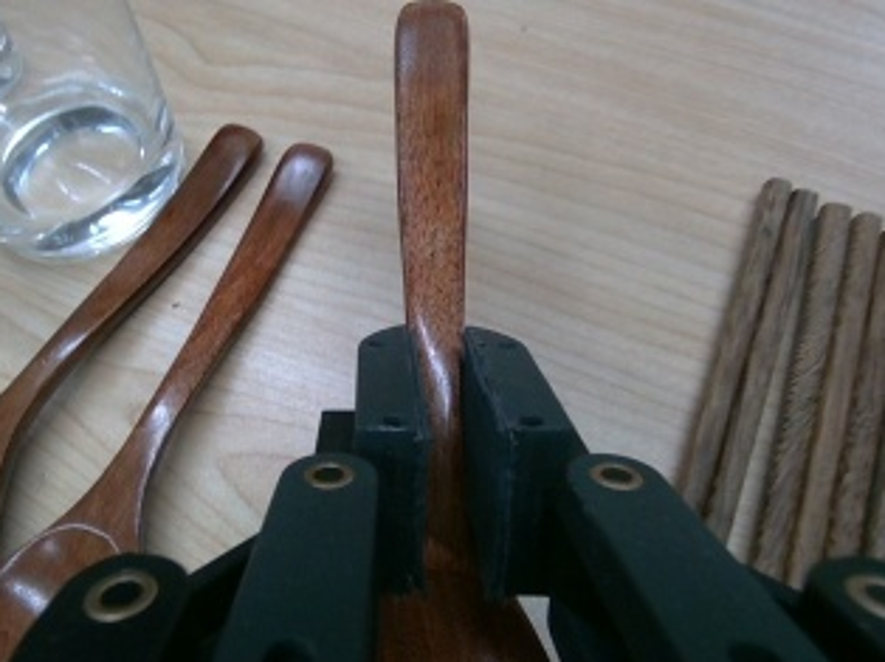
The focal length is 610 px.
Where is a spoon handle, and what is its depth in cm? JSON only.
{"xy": [193, 209], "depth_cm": 17.6}
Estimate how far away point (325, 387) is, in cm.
15.6
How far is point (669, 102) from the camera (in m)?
0.191
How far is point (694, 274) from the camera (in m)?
0.164
